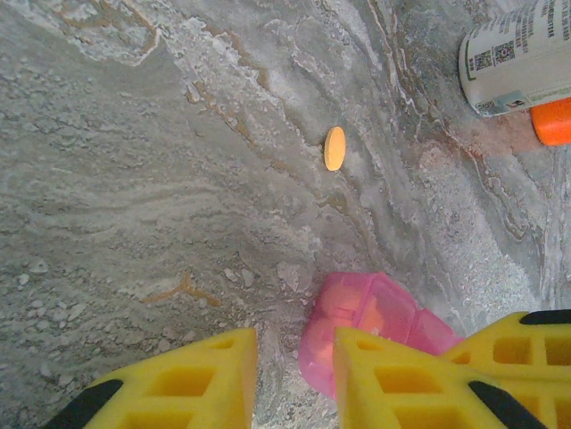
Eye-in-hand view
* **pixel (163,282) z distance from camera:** 91 millimetres
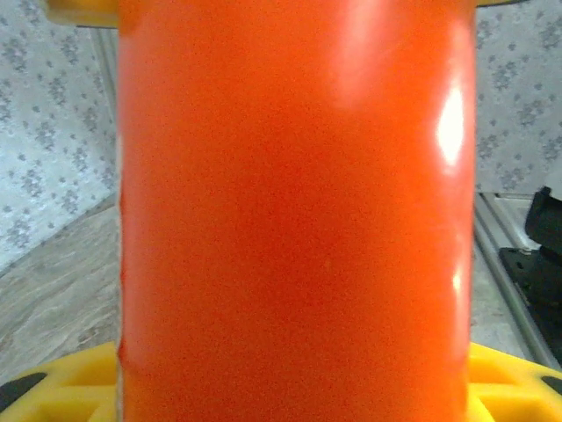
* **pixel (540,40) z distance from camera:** 555 millimetres
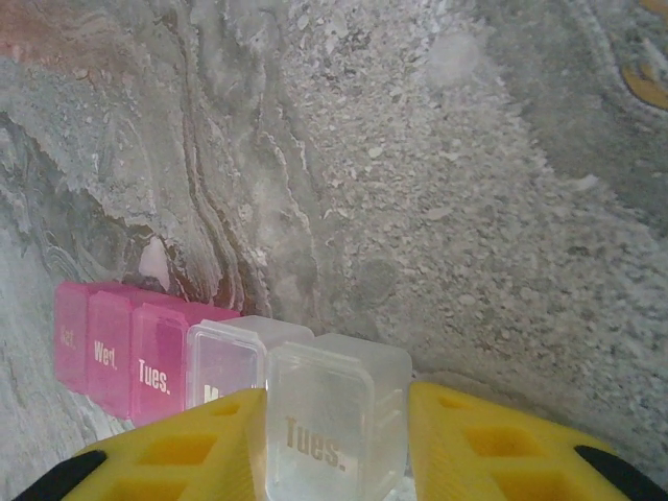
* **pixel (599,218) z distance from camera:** 76 millimetres
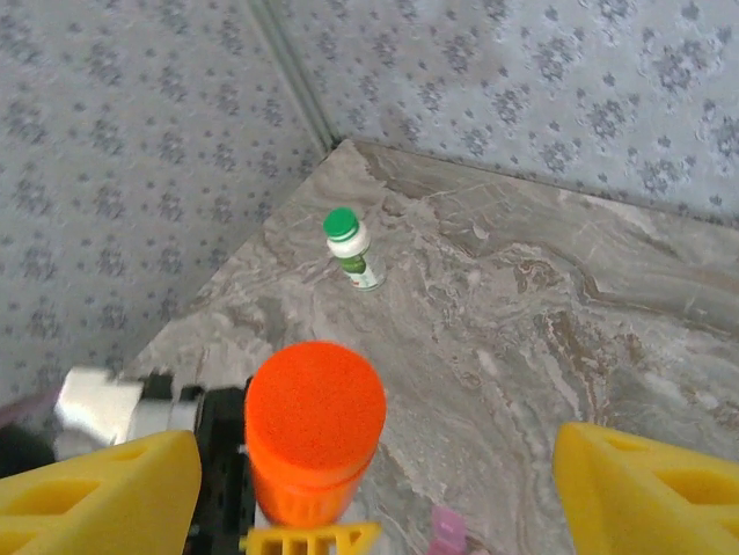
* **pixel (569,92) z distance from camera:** 485 millimetres
